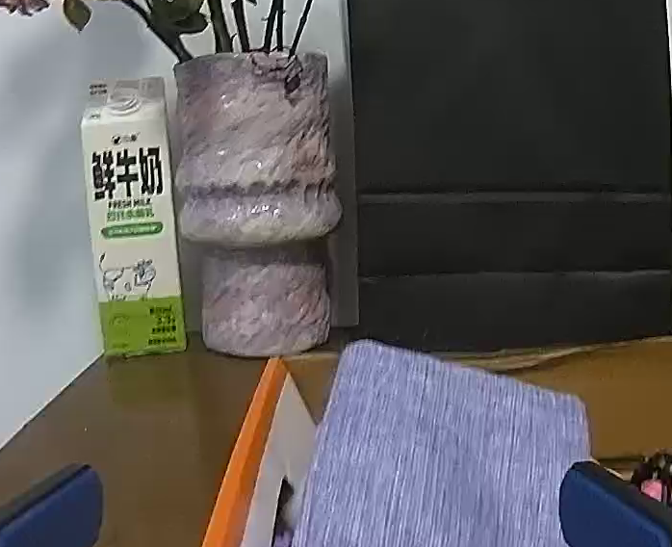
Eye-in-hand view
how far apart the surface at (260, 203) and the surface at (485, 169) 17.4 cm
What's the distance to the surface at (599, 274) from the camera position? 54.3 cm
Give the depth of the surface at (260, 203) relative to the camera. 54.2 cm
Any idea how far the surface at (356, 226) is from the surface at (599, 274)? 20.6 cm
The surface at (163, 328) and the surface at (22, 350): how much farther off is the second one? 11.9 cm
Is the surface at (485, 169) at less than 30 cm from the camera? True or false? false
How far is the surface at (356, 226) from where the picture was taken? 61.0 cm
